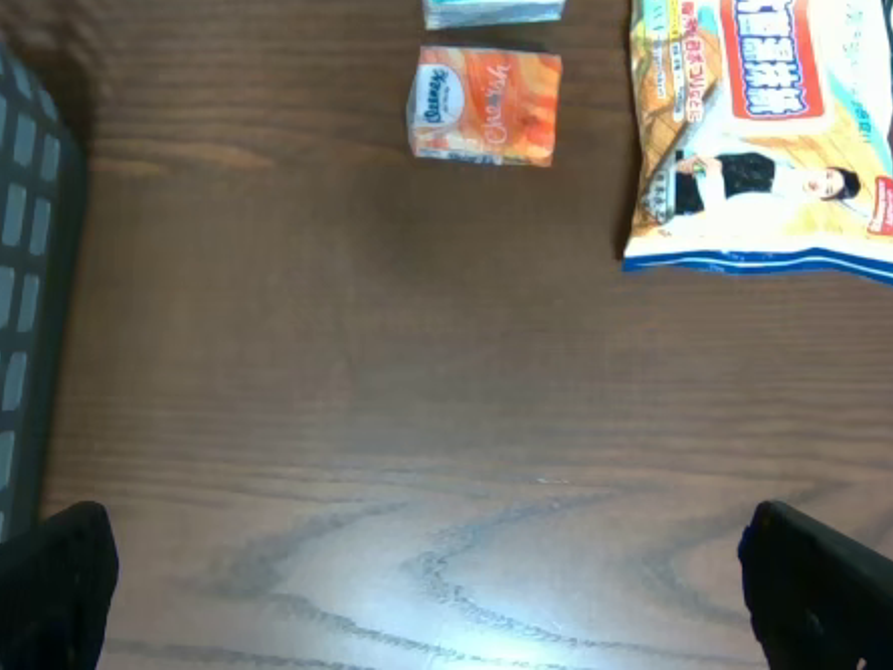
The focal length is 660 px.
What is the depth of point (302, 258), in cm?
34.8
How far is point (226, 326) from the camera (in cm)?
34.5
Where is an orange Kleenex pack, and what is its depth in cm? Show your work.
Location: (485, 89)
Endpoints: (408, 100), (556, 112)
Size in the image = √((556 - 408)² + (112 - 100)²) = 148 px
Real size ≈ 7.4 cm
Distance from the camera = focal length × real size / size in the image = 660 × 7.4 / 148 = 33.0 cm
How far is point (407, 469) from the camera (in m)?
0.333
